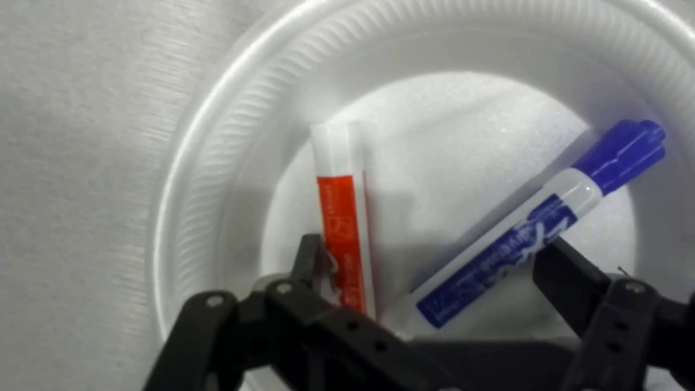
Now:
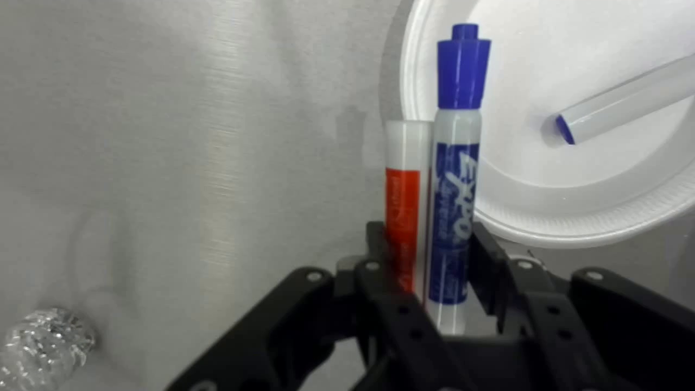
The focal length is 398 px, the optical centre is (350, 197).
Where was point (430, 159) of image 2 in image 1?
moved
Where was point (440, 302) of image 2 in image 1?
moved
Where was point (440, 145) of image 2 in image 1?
moved
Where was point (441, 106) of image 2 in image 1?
moved
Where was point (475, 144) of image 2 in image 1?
moved
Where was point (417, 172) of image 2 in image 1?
moved
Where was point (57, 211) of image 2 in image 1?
out of view
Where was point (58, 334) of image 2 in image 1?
out of view
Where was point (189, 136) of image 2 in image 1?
out of view
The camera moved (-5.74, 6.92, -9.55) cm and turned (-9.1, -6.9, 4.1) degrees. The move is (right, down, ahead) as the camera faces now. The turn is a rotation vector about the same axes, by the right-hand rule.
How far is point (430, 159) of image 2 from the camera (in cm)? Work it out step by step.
In image 1: it moved, so can't triangulate
Depth: about 14.9 cm
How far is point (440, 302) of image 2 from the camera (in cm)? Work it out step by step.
In image 1: it moved, so can't triangulate
Depth: about 15.6 cm
